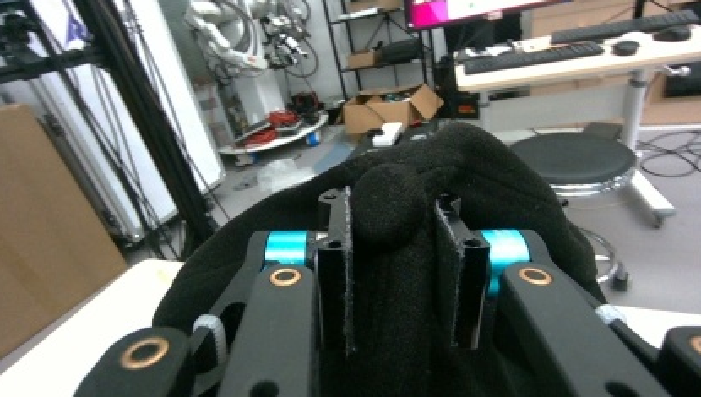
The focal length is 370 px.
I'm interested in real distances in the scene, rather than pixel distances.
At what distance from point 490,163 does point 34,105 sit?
6.508 ft

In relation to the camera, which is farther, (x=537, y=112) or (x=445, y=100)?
(x=445, y=100)

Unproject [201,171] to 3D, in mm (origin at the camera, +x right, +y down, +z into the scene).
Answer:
(-978, -178, 2408)

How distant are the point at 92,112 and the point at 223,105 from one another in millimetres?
1823

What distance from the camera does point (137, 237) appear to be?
183.3 cm

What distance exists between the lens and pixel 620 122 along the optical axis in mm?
1531

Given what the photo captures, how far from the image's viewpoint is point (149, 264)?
666 mm

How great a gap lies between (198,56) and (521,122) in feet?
7.293

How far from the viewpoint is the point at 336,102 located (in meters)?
3.231

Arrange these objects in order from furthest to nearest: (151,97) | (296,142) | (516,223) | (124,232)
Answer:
(296,142), (124,232), (151,97), (516,223)

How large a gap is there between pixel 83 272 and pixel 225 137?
58.26 inches

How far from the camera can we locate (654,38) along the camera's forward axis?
3.760ft

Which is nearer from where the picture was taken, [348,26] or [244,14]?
[244,14]

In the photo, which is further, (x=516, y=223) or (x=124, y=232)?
(x=124, y=232)

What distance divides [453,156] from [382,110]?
8.031ft

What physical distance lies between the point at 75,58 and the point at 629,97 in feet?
6.390

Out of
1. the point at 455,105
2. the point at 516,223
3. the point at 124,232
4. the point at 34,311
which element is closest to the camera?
the point at 516,223

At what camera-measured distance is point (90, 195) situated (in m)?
1.703

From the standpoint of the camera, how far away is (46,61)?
38.63 inches

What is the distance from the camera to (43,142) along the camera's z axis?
150.0cm

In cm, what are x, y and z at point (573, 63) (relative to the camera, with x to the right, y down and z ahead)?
(70.2, -42.5, 115.0)

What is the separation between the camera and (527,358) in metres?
0.060

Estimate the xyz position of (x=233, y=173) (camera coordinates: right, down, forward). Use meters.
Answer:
(-0.878, -0.192, 2.765)
